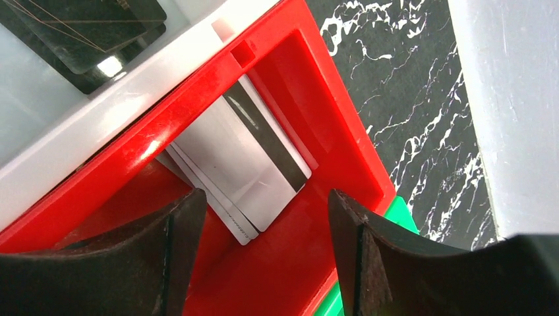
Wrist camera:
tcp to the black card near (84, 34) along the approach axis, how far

4.7 cm

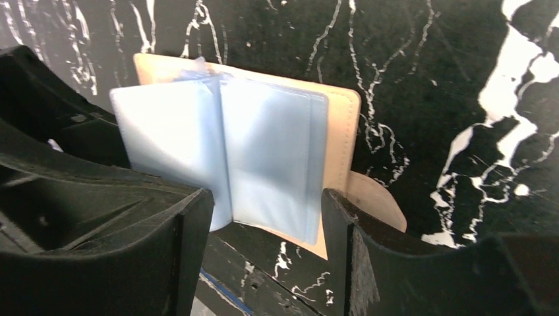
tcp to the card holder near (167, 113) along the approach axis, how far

3.5 cm

